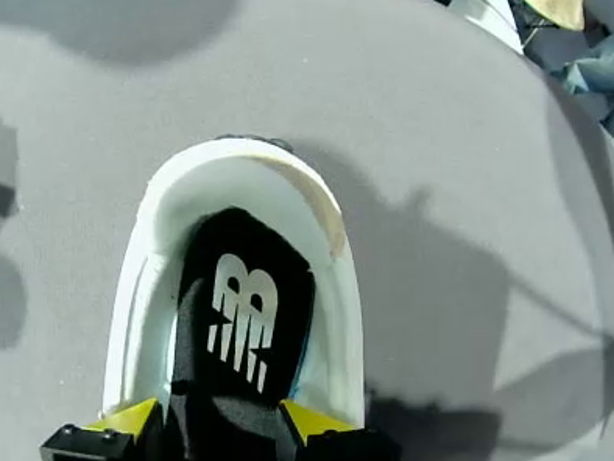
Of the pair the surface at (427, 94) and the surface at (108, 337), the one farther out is the surface at (427, 94).
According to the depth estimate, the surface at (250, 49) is 19.5 centimeters from the camera.
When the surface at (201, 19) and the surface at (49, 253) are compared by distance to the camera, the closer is the surface at (49, 253).
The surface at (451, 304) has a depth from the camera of 19.6 centimeters.
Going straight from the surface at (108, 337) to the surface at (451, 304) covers 21.5 centimeters.
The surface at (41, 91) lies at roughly 17.0 centimeters from the camera.
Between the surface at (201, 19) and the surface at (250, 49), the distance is 4.6 centimeters.
